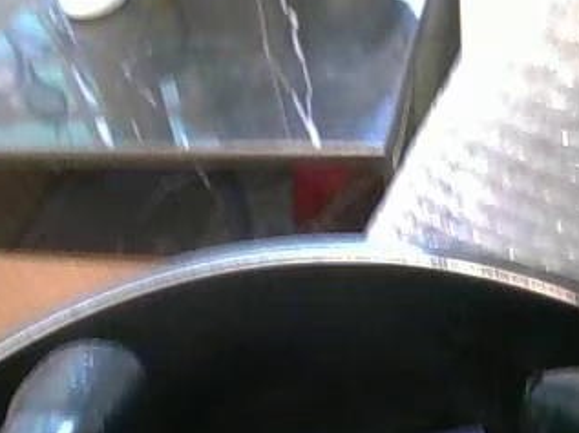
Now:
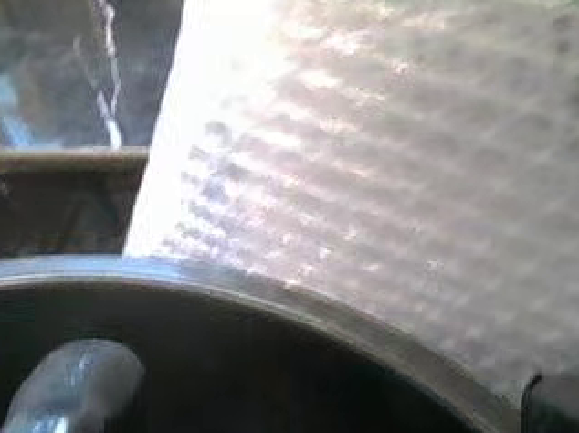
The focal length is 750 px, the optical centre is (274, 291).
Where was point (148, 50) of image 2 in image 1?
[334, 53]
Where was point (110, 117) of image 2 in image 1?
[306, 116]
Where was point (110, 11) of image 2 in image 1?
[294, 18]
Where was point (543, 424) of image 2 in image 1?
on the gripper
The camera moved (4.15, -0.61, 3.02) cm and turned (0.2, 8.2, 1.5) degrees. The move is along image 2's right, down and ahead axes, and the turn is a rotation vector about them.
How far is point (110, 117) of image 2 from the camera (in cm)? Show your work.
Match in image 1: (306, 116)
Lens distortion: small
Corrected for the turn = (306, 116) rotated by (-0.2, -8.2, -1.5) degrees = (194, 119)
Parallax in x = 194 - 110 = 84 px
Pixels from centre = 194 - 274 = -80 px
Depth = (focal length * move right - pixels from centre * move ahead) / parallax = (750 * 4.15 - (-80) * 3.02) / 84 = (3112.5 - (-241.6)) / 84 = 3354.1 / 84 = 39.9 cm
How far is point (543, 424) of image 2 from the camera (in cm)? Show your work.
Match in image 1: it moves with the camera, so can't triangulate
Depth ≈ 9.5 cm
